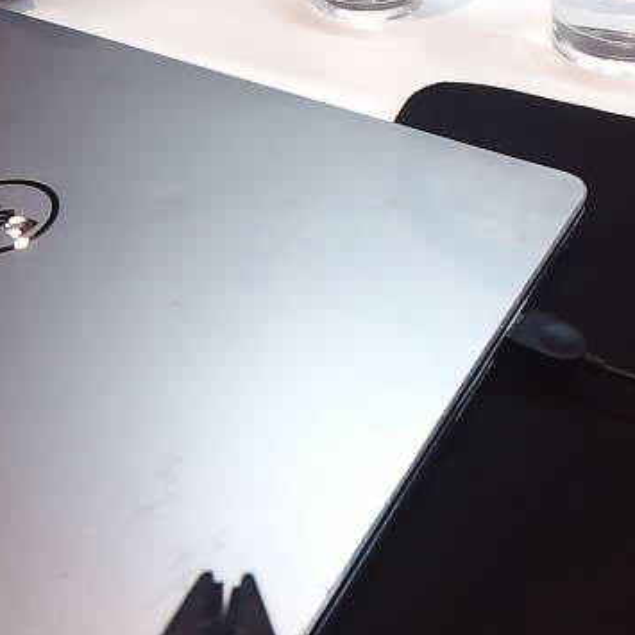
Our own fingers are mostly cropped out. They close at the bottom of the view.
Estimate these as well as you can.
How much do the fingers need to go left or right to get in line with the laptop @ x=172, y=369 in cm? Reply in plain English.
Answer:
The left/right displacement of the laptop @ x=172, y=369 relative to the tool tip is 2.9 centimetres left.
Is the gripper going to be short of the laptop @ x=172, y=369 even after moving 20 centimetres in the direction it points?
Answer:
no
